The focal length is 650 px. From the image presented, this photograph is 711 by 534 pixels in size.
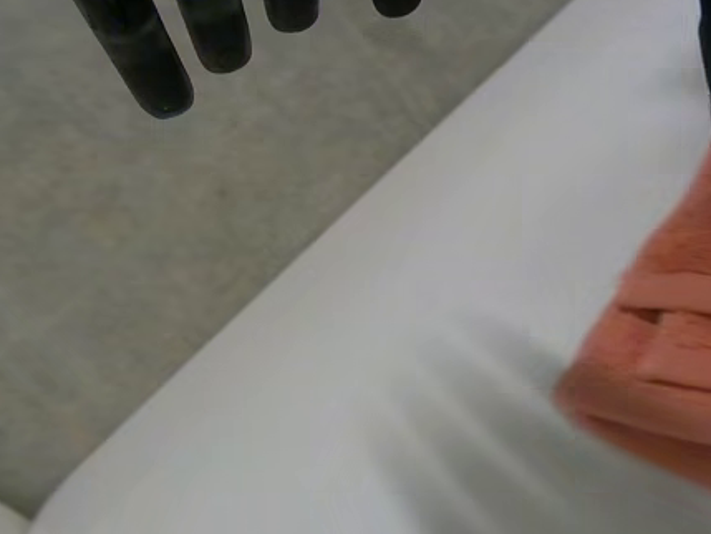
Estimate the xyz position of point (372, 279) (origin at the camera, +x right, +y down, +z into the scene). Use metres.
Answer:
(0.014, 0.010, 0.520)

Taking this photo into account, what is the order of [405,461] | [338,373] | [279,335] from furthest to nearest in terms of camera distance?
[279,335]
[338,373]
[405,461]

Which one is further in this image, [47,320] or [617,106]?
[47,320]

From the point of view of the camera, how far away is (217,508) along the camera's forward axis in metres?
0.419

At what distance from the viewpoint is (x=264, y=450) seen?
0.435m

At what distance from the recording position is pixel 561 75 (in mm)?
572

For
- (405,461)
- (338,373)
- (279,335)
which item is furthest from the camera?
(279,335)

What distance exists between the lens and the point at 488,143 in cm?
57.1

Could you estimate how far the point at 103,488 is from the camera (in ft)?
1.927

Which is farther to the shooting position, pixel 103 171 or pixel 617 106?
pixel 103 171

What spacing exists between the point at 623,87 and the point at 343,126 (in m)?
0.297

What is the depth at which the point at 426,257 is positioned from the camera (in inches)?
19.02

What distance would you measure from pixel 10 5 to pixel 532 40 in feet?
1.654

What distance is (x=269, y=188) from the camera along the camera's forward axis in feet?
2.206

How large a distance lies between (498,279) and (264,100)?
0.355m

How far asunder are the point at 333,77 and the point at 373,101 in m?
0.049

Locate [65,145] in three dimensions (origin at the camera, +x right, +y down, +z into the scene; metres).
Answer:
(-0.262, -0.111, 0.614)

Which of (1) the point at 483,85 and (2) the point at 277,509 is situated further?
(1) the point at 483,85

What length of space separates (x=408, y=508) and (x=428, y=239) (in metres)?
0.247

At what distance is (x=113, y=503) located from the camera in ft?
1.783

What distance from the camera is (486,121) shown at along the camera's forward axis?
2.011ft

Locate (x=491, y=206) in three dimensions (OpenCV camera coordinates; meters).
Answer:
(0.101, -0.045, 0.476)

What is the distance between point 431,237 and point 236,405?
20.0 centimetres
